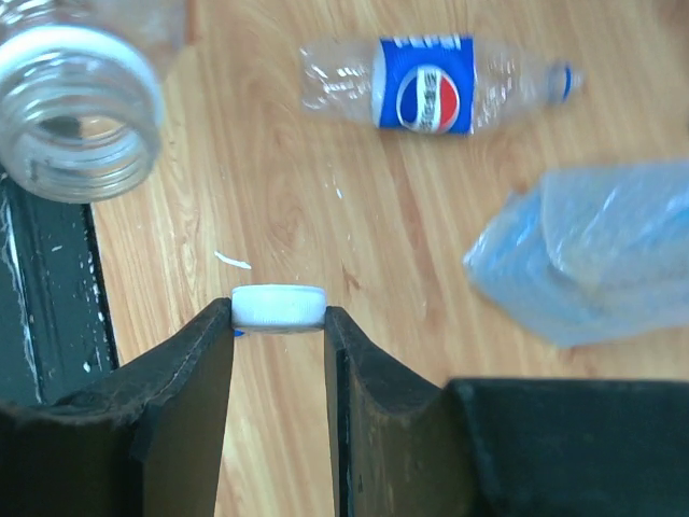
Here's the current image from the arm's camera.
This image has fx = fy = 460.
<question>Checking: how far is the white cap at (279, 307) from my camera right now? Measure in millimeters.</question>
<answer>138 mm</answer>
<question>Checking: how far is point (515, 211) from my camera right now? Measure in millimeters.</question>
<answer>373 mm</answer>
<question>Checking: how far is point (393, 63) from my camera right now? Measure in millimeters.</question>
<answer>360 mm</answer>
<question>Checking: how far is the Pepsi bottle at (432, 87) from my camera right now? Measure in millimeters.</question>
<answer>370 mm</answer>
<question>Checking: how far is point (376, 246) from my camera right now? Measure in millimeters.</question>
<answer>392 mm</answer>
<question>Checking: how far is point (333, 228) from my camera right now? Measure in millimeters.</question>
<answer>391 mm</answer>
